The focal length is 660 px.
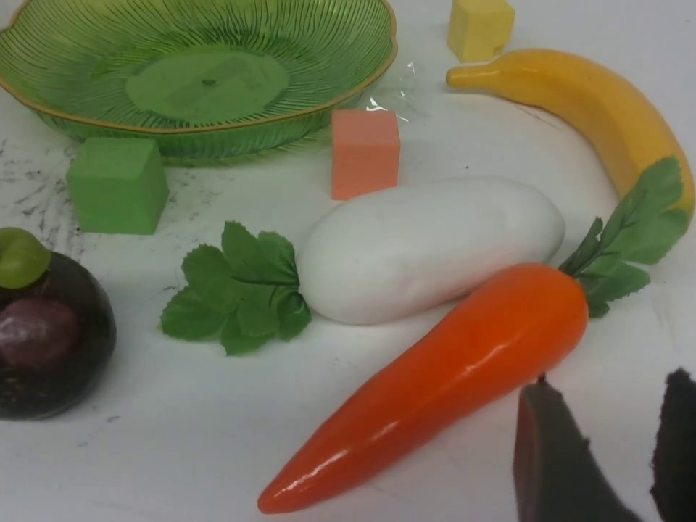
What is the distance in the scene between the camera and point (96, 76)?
44.3 centimetres

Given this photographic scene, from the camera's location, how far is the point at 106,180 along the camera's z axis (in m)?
0.309

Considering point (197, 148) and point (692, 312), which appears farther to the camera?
point (197, 148)

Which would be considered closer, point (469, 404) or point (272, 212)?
point (469, 404)

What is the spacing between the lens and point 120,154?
0.322 meters

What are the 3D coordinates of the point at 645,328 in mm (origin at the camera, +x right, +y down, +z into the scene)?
(132, 30, 292)

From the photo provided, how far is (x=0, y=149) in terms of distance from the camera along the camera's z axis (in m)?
0.384

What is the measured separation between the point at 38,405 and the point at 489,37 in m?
0.376

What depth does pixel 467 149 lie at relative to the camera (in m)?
0.393

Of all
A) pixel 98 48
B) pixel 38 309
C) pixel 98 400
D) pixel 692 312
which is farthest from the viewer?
pixel 98 48

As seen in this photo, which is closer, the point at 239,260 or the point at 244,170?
the point at 239,260

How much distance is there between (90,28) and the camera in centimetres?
45.8

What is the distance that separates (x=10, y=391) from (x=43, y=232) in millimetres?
127

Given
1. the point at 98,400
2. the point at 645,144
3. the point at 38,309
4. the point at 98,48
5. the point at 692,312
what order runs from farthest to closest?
the point at 98,48, the point at 645,144, the point at 692,312, the point at 98,400, the point at 38,309

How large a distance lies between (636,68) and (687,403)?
1.419 ft

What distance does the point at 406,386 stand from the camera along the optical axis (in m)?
0.232

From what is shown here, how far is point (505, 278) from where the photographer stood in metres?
0.259

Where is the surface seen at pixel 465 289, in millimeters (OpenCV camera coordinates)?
(49, 12, 275)

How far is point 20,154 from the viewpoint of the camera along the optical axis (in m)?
0.381

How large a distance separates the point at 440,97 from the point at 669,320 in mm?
214

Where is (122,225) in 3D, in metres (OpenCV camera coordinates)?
(-0.111, -0.018, 0.326)

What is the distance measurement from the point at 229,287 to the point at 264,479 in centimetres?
7.5

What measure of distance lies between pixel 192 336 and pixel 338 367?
61 millimetres
